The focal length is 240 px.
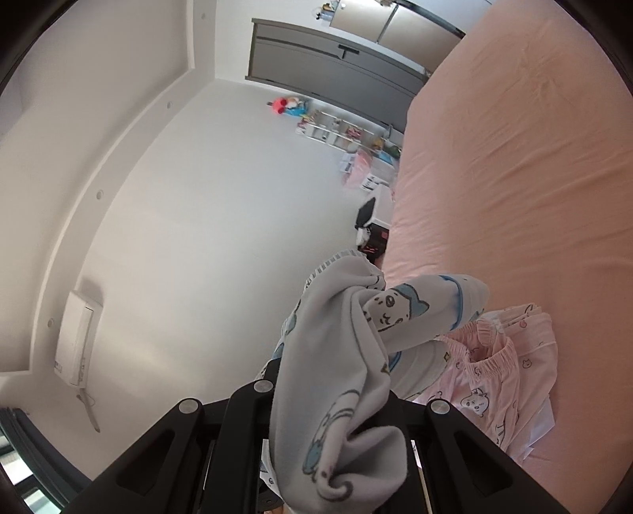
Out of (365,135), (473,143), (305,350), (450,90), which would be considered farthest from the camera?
(365,135)

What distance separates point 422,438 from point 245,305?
171.3 centimetres

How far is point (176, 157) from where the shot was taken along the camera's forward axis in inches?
68.00

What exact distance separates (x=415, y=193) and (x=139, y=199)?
6.679 feet

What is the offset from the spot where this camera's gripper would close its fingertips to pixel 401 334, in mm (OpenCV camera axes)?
(38, -8, -22)

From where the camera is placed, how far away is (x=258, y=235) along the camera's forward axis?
179.7cm

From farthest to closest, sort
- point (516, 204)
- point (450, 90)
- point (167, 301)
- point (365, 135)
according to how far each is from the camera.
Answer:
point (365, 135), point (167, 301), point (450, 90), point (516, 204)

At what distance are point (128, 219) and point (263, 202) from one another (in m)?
1.177

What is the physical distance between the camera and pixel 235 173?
184.0 centimetres

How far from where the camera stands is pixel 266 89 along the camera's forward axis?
6.824 ft

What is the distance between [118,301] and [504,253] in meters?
2.158

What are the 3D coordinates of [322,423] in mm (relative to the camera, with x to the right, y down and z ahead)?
(2, 46, 65)

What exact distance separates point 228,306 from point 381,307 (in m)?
1.706

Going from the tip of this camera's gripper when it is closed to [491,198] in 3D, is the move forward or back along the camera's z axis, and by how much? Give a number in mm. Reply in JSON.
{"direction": "forward", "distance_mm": 229}

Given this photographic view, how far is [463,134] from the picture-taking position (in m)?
0.486

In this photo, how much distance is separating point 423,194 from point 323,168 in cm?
158.3

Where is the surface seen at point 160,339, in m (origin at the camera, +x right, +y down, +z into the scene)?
(-1.149, 0.476, 1.480)

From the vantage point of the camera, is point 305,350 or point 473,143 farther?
point 473,143

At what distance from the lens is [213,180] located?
70.29 inches

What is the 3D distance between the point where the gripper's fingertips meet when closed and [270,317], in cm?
164.0

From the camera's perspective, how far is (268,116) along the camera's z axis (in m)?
2.020

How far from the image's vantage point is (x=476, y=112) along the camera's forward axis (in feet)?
1.409

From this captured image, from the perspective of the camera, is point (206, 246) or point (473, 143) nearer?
point (473, 143)

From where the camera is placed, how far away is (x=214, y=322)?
1.609m

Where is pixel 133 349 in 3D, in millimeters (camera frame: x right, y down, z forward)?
(-1396, 573, 1398)

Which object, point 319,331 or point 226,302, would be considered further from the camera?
point 226,302

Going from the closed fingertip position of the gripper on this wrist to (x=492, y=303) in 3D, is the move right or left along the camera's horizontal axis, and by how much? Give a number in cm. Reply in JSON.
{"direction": "right", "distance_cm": 27.0}
